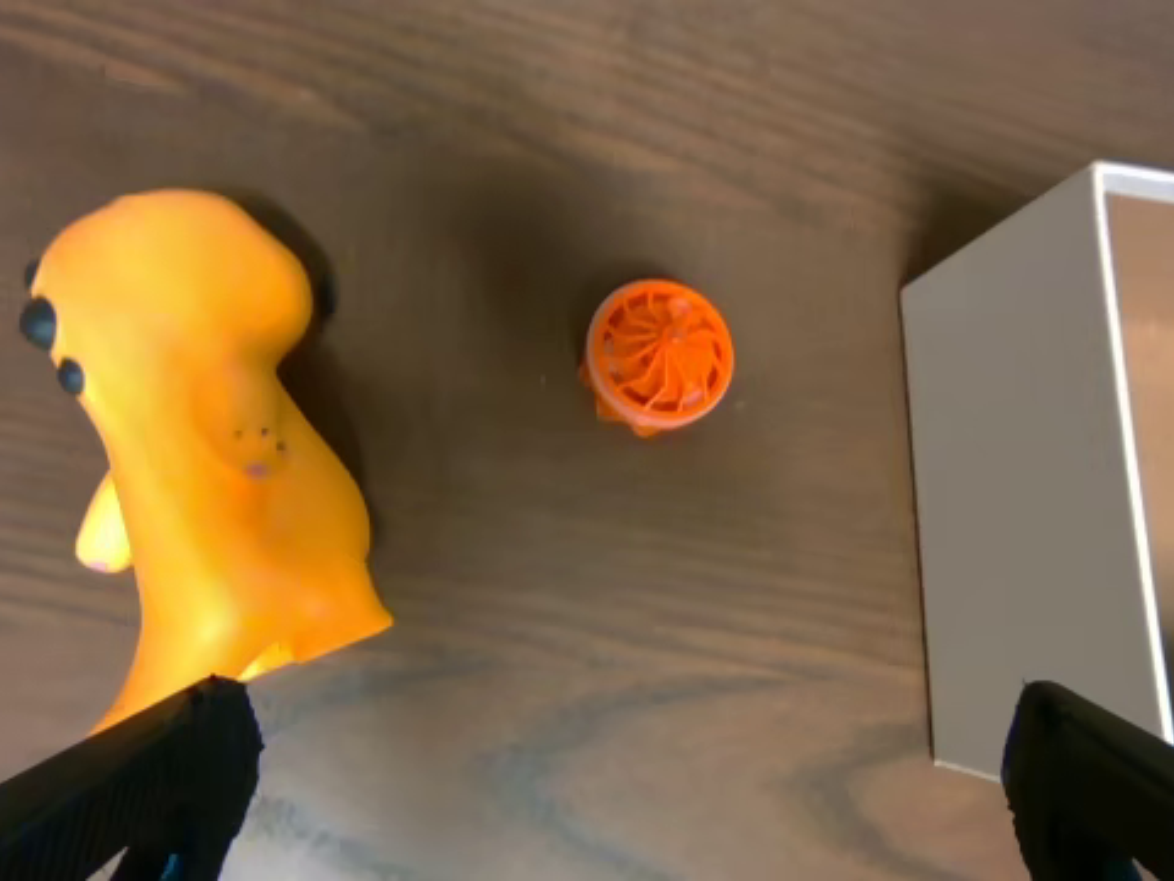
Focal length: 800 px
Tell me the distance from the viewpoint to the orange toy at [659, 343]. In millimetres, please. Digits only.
269
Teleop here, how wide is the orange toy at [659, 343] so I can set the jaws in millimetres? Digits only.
52
